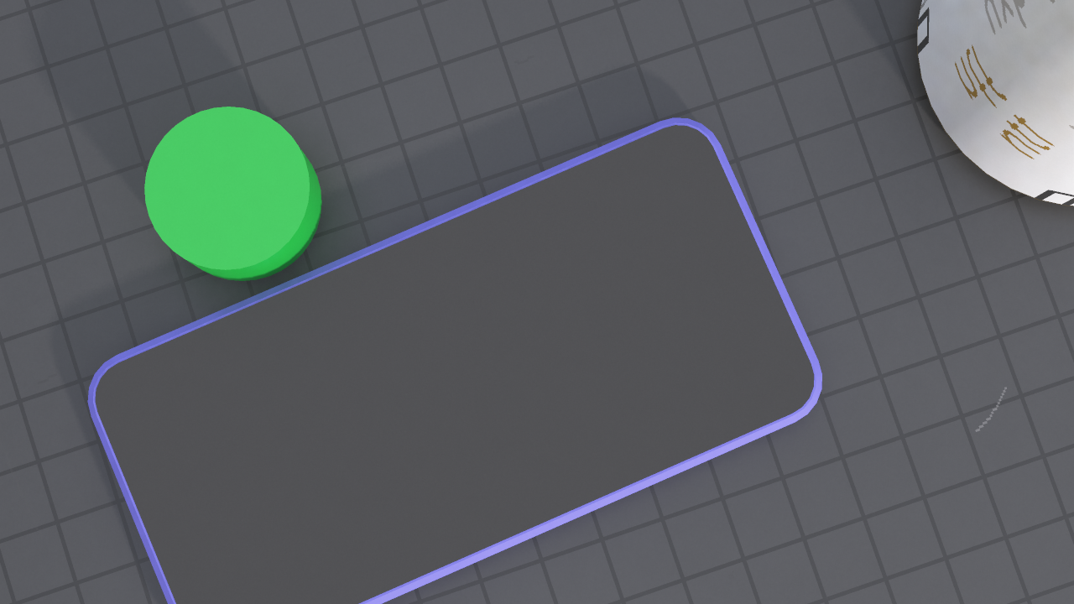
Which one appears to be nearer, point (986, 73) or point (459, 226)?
point (986, 73)

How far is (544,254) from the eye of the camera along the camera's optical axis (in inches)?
15.28

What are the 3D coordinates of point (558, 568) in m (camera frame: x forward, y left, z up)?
(0.390, -0.005, -0.058)

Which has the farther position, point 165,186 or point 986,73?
point 165,186

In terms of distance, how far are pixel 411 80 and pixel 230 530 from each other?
10.8cm

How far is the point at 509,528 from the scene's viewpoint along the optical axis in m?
0.382

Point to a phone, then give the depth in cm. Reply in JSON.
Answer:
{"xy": [460, 382], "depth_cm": 38.5}

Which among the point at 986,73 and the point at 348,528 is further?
the point at 348,528

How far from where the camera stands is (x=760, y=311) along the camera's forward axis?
387mm

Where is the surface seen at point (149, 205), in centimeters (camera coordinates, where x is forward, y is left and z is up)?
(37.6, 8.2, 2.1)

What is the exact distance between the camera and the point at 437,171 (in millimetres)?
398

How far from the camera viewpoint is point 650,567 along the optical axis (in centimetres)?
39.0

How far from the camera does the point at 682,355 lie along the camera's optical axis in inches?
15.19

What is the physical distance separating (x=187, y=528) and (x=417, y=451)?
0.052 m

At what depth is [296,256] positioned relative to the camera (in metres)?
0.394

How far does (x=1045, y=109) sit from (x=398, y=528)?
0.522 ft

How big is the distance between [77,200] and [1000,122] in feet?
0.660

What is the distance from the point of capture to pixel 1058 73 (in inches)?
12.59
